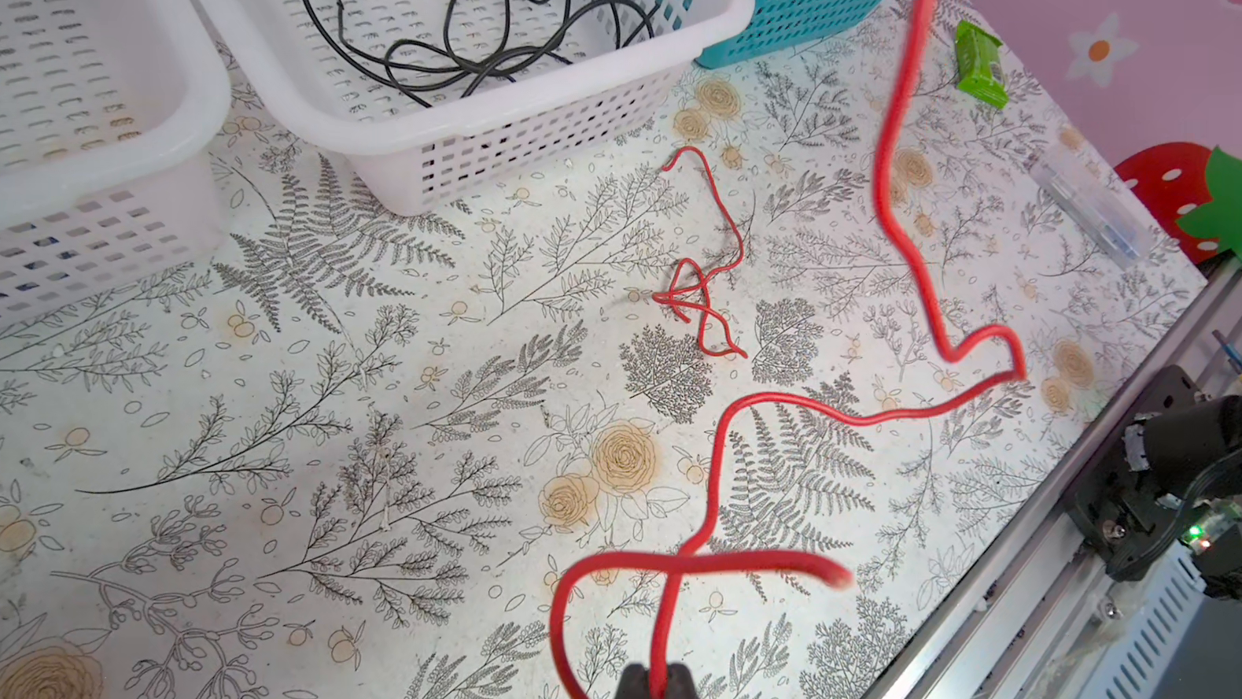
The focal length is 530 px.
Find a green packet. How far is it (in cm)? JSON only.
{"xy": [980, 61], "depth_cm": 49.9}
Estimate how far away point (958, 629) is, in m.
0.329
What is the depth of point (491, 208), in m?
0.332
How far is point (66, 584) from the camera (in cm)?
22.5
